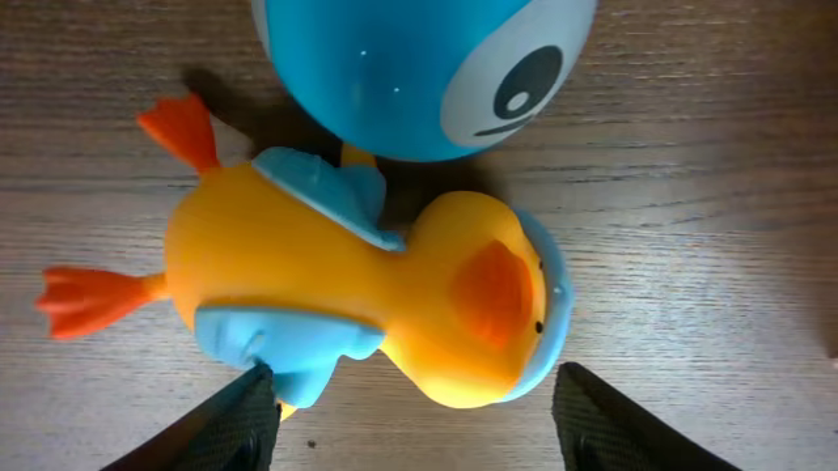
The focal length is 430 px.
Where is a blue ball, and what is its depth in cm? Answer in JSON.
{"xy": [423, 76], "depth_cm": 6.1}
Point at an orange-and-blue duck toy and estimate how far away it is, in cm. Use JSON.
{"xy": [301, 288], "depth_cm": 8.9}
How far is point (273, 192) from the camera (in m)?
0.091
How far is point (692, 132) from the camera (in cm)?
12.2
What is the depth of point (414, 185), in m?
0.130
